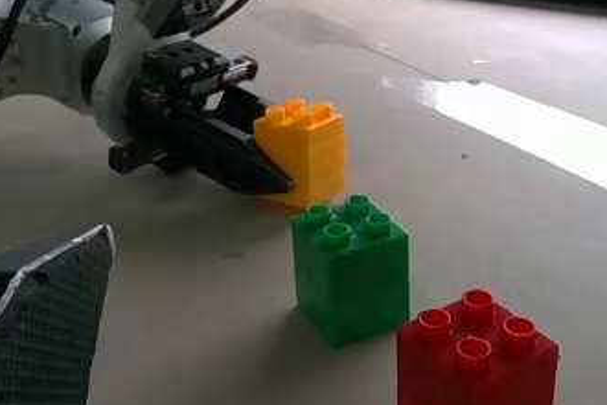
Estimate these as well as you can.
A tight bounding box around the red cube at pixel (475, 365) must grow to also include the green cube at pixel (348, 247). Which side edge has to be pushed outward, the left or right one? Answer: Left.
To make the red cube at pixel (475, 365)'s bounding box enclose the green cube at pixel (348, 247) as well, do you extend it on the right or left side? Answer: Left.
In top-left-origin pixel coordinates, would checking whether the y of the red cube at pixel (475, 365) is below the y of the green cube at pixel (348, 247) numerically return true? Answer: No.
If you index the photo as a matrix with rows counted from the top, does the green cube at pixel (348, 247) sit in a later row than the red cube at pixel (475, 365)? Answer: No.
